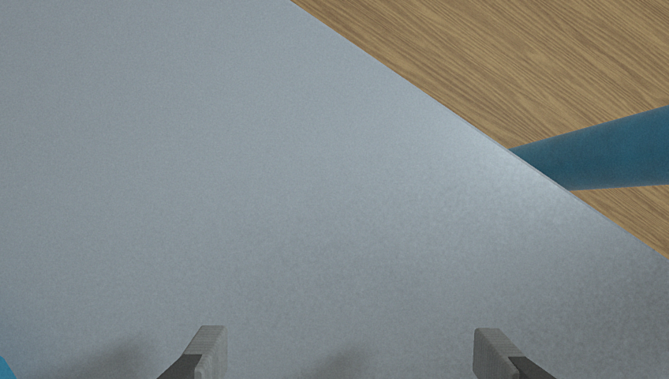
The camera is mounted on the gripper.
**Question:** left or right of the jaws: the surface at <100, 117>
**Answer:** Left

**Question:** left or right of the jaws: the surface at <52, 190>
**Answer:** Left

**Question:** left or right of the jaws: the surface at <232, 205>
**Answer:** Left

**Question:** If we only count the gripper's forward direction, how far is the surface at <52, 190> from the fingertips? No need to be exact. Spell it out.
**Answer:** Thirty-nine millimetres

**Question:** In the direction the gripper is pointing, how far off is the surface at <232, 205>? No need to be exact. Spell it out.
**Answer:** Forty-four millimetres

